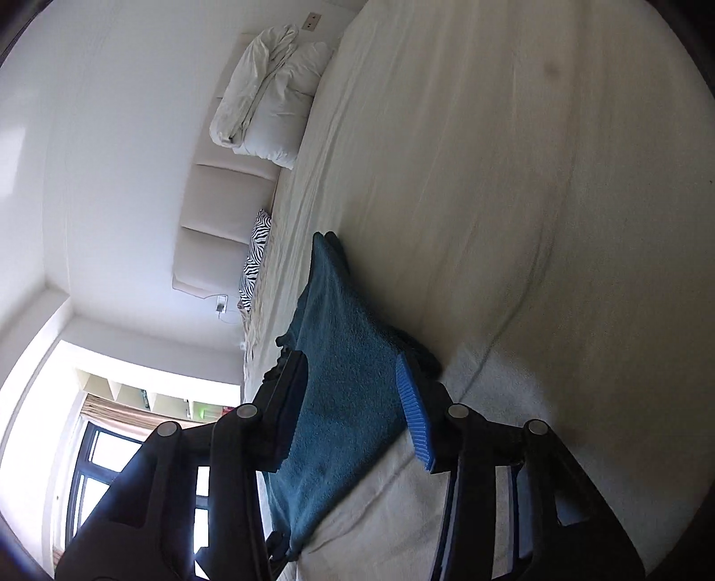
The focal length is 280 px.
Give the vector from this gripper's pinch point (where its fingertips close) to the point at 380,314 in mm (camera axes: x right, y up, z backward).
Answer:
(24, 13, -86)

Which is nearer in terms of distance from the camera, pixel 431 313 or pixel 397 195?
pixel 431 313

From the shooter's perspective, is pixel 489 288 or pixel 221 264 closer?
pixel 489 288

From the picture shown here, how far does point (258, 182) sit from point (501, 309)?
174.7 centimetres

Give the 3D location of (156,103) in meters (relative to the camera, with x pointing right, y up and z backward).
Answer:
(-1.360, 1.284, -1.262)

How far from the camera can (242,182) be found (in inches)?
62.14

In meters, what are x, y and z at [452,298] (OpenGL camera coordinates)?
(0.056, -0.007, -0.142)

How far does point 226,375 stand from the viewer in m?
2.146

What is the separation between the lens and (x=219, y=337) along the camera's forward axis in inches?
88.95

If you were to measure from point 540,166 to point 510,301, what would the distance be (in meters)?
0.064

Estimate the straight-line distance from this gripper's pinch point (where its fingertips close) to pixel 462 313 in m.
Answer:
0.062

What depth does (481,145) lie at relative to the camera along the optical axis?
0.131 metres

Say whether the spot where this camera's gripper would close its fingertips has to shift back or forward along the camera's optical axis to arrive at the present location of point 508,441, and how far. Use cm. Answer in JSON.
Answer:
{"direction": "back", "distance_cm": 6.3}

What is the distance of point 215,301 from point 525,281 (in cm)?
231.4

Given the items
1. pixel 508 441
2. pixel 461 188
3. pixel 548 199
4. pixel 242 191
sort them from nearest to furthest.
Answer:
1. pixel 508 441
2. pixel 548 199
3. pixel 461 188
4. pixel 242 191

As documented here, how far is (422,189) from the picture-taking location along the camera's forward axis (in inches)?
7.28

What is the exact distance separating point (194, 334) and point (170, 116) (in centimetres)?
185.0

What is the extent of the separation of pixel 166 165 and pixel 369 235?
1988 mm

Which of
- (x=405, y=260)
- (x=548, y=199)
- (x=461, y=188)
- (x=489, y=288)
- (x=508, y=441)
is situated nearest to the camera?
(x=508, y=441)

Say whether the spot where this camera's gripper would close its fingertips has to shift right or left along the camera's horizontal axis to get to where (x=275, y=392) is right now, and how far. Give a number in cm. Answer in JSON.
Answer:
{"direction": "left", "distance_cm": 2.8}

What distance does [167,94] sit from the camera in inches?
49.44

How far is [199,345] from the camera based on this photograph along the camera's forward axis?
88.98 inches

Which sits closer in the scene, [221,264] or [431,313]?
[431,313]

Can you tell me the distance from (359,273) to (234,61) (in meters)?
1.940

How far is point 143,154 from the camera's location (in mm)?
1423

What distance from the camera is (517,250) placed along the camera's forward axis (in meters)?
0.105

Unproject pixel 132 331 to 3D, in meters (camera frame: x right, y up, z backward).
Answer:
(-2.085, -0.454, -2.029)
